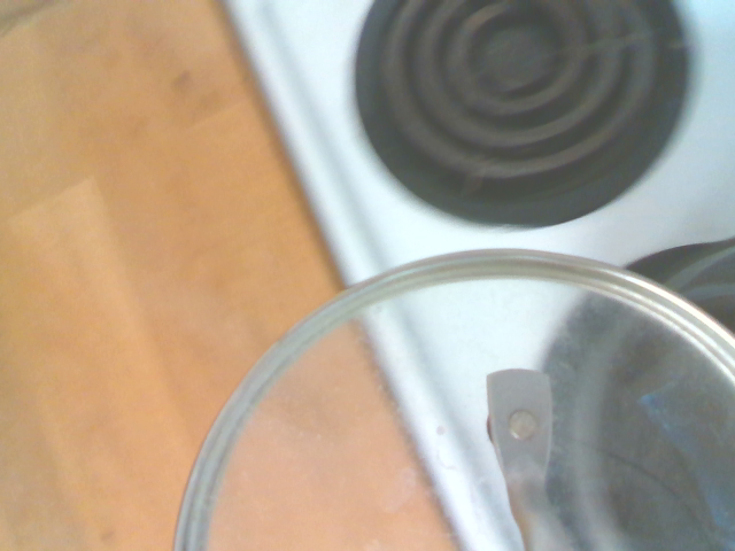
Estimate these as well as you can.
[request] Estimate the distance that separates the spot at pixel column 116, row 202 and the spot at pixel column 21, row 509. Report lengths in m.
[reply] 0.170 m.
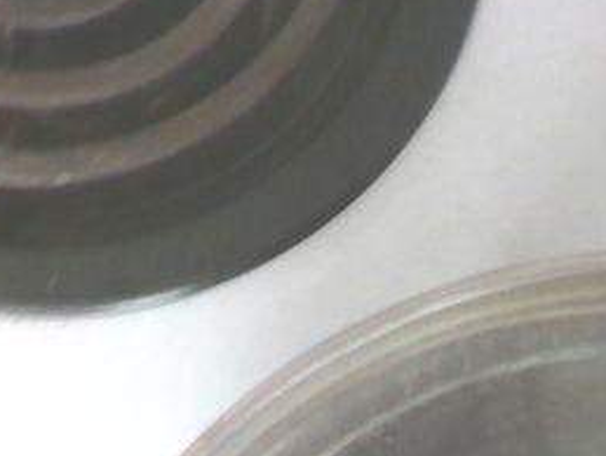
[request] Estimate the distance that separates the spot at pixel column 499, row 168 and the spot at pixel column 189, row 121. Report lengths in m.
[reply] 0.068 m.
